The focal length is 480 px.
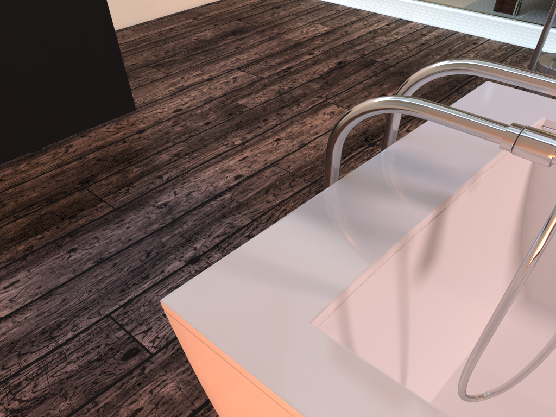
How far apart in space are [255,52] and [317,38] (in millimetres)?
451

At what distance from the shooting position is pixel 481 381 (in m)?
0.88

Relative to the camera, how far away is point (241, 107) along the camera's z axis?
2.36 meters

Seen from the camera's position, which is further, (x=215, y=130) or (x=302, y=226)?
(x=215, y=130)

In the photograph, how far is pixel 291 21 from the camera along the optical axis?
3361mm

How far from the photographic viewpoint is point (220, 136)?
215 cm

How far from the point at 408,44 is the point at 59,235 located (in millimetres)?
2347

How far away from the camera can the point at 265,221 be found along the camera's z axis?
169 cm

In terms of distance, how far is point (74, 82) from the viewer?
2062mm

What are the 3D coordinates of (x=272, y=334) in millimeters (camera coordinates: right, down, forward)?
(-6, 110, 497)

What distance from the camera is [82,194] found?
183 centimetres

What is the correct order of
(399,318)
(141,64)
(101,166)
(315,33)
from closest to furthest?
1. (399,318)
2. (101,166)
3. (141,64)
4. (315,33)

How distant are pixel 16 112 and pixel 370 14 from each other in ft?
8.27

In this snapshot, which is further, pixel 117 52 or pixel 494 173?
pixel 117 52

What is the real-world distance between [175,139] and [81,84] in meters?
0.46

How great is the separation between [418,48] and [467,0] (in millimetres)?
481

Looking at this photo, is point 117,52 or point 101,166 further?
point 117,52

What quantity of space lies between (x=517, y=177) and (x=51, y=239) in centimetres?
144

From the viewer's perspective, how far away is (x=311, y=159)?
78.4 inches

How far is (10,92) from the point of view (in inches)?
74.4

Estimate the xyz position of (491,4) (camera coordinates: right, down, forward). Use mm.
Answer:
(1306, -1364, 2942)

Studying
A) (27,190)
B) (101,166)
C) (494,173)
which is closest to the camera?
(494,173)

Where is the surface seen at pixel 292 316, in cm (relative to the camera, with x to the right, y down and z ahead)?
(2, 9, 51)
